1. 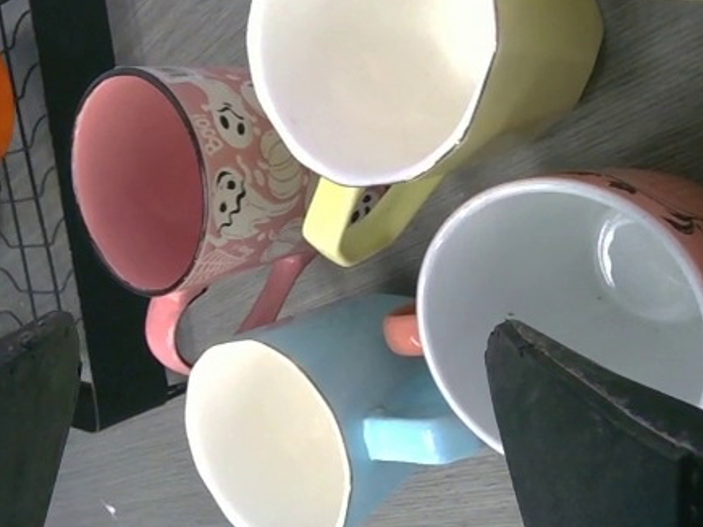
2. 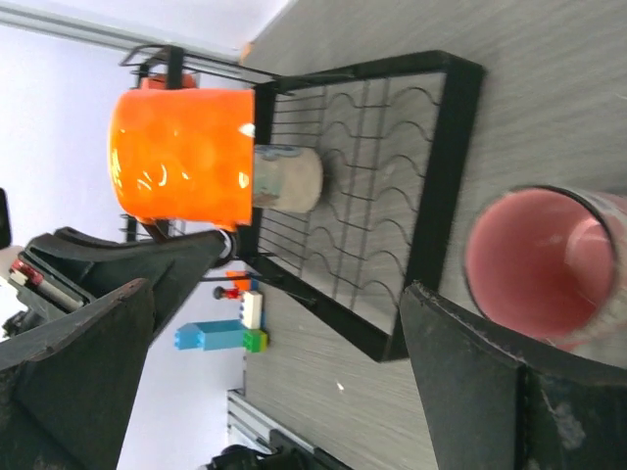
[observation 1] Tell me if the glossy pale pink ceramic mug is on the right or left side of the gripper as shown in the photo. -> left
